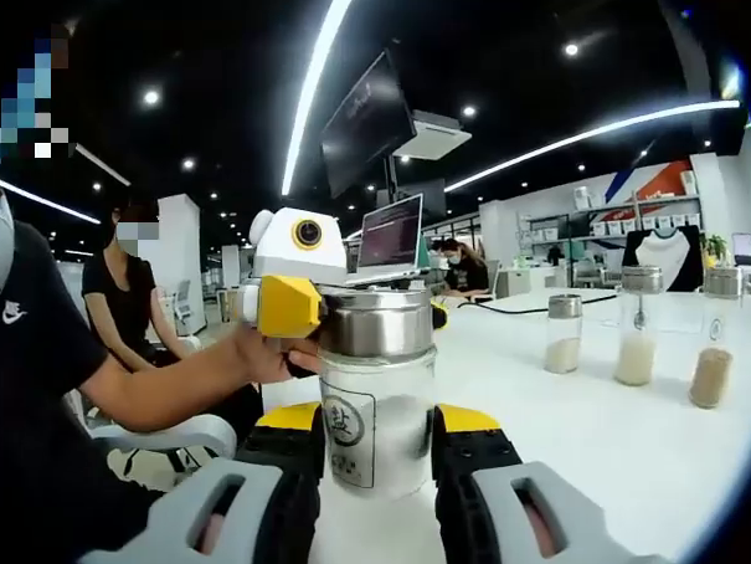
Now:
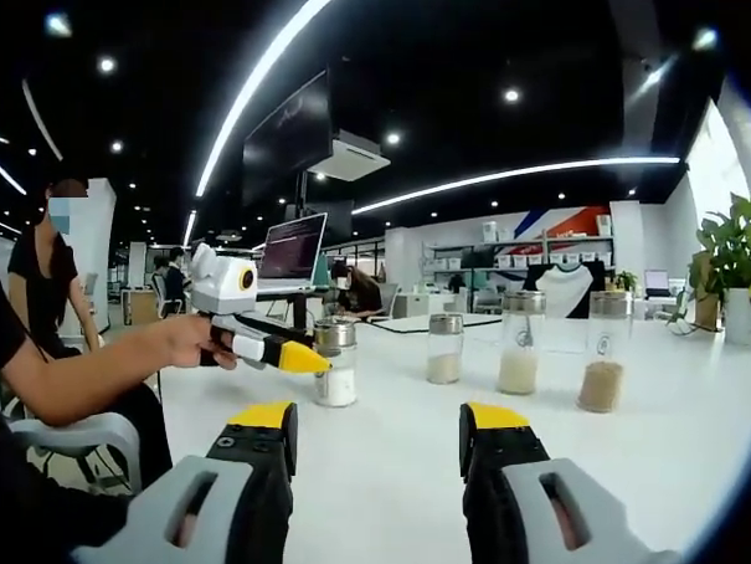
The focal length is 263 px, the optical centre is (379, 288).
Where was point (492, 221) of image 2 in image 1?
[582, 186]
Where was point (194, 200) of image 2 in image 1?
[281, 199]
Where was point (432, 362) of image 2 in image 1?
[551, 348]
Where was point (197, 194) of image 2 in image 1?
[284, 193]
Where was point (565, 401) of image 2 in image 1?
[676, 394]
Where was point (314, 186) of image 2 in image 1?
[402, 169]
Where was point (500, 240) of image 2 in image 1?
[593, 206]
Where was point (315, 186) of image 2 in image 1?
[403, 169]
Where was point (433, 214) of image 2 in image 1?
[524, 184]
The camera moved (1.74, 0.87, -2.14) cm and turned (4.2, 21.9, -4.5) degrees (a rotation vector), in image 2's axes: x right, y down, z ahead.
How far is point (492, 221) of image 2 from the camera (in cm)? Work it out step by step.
Same point in image 1: (582, 186)
Lens distortion: too large to triangulate
Depth by eye ≈ 516.7 cm
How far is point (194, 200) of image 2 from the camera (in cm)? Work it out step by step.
Same point in image 1: (281, 199)
Lens distortion: too large to triangulate
Depth by eye ≈ 427.6 cm
